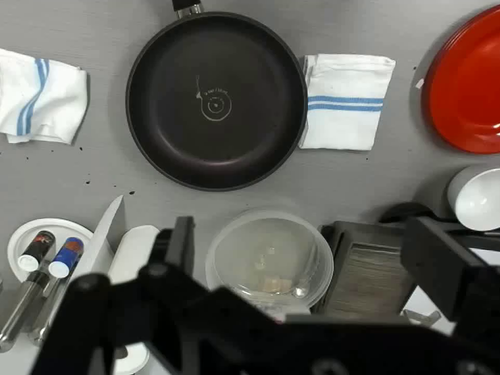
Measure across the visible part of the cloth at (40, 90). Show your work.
Real size ~ 14.4 cm
Opposite edges: (38, 139), (42, 59)
Apparent size = sqrt((42 - 38)**2 + (139 - 59)**2) = 80 px
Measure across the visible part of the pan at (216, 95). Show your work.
Real size ~ 30.1 cm
Opposite edges: (136, 61), (297, 141)
Apparent size = sqrt((297 - 136)**2 + (141 - 61)**2) = 180 px
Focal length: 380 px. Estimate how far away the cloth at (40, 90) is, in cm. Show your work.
Depth = focal length * real size / apparent size = 380 * 14.4 / 80 = 68.4 cm
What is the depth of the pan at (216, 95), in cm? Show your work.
Depth = focal length * real size / apparent size = 380 * 30.1 / 180 = 63.5 cm
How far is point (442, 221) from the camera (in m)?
0.759
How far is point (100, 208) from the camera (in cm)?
80.0
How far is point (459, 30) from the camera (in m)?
0.624
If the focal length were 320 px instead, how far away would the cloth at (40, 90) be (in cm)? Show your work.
Depth = focal length * real size / apparent size = 320 * 14.4 / 80 = 57.6 cm
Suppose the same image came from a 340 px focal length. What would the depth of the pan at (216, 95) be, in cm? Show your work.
Depth = focal length * real size / apparent size = 340 * 30.1 / 180 = 56.9 cm
